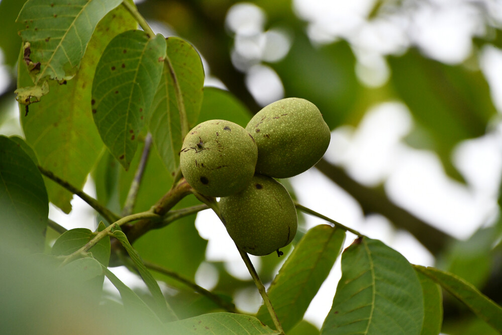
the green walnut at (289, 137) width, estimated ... 1.6 inches
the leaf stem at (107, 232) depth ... 14.3 inches
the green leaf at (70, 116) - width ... 2.1 inches
